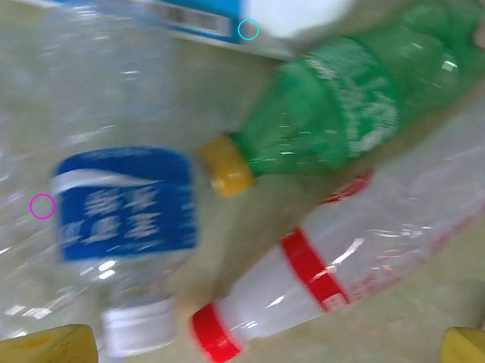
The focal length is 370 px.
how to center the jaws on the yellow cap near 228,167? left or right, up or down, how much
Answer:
left: 2.0 cm, up: 0.1 cm
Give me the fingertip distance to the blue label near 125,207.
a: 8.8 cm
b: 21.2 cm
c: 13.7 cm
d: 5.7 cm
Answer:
a
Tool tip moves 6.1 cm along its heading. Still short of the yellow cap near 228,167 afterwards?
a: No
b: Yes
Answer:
b
